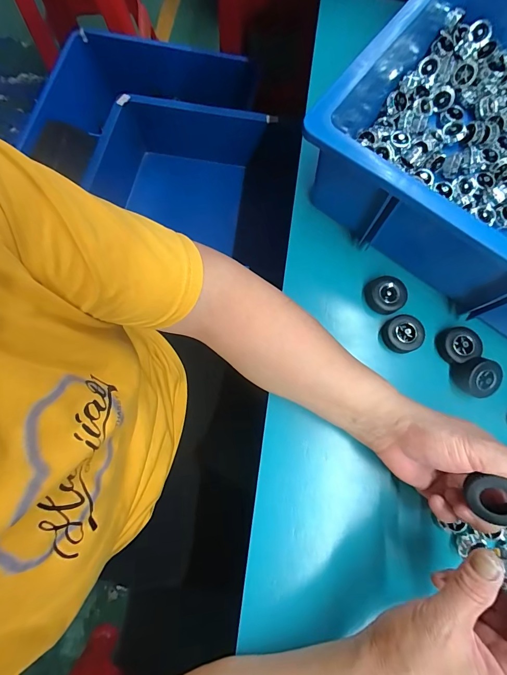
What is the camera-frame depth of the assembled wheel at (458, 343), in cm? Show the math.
Opposite edges: (435, 345), (482, 345)
Physical size parallel to the image plane: about 4.7 cm
Size in pixels = 482 - 435 = 47 px
Focal length: about 340 px
Distance = focal length * physical size / size in pixels = 340 * 4.7 / 47 = 34.0 cm
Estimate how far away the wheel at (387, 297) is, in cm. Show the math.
Opposite edges: (363, 295), (407, 295)
Physical size parallel to the image plane: about 4.6 cm
Size in pixels = 407 - 363 = 44 px
Distance = focal length * physical size / size in pixels = 340 * 4.6 / 44 = 35.5 cm
